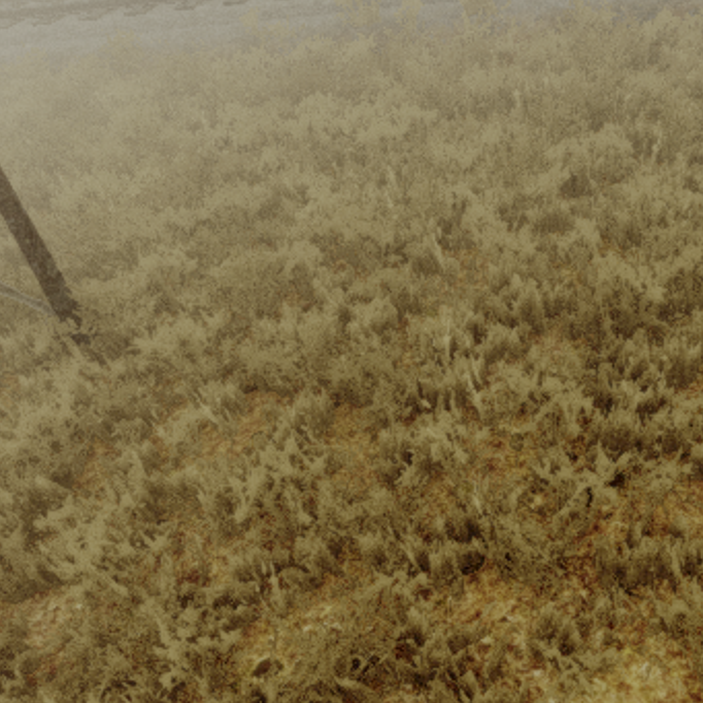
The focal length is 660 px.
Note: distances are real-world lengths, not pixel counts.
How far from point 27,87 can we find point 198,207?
21.4 feet

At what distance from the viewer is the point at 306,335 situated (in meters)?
4.82

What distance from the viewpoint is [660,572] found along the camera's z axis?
10.9 ft

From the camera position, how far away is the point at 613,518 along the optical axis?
12.2 feet

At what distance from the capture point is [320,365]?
5.03 meters

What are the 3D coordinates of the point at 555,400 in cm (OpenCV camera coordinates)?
(126, 31, 390)

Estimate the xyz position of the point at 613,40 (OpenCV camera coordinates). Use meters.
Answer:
(3.38, -3.95, 8.40)

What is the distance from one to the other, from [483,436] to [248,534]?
1.51m

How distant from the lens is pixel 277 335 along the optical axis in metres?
5.03

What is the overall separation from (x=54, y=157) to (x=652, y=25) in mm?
8116

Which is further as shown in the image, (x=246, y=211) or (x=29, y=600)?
(x=246, y=211)

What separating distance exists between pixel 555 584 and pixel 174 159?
6578mm

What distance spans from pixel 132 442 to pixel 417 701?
2.54 metres

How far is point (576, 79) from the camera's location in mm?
7912

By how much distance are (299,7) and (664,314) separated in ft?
31.7

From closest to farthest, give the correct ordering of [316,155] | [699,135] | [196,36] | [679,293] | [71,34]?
[679,293], [699,135], [316,155], [196,36], [71,34]

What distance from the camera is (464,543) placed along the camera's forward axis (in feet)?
11.4

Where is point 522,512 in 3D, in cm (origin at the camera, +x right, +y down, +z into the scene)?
(106, 99, 388)

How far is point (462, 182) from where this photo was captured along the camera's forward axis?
6659 millimetres

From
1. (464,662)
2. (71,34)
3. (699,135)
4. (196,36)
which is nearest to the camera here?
(464,662)

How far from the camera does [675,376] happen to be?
4.32m

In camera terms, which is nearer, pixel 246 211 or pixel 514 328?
pixel 514 328

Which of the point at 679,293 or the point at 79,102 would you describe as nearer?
the point at 679,293
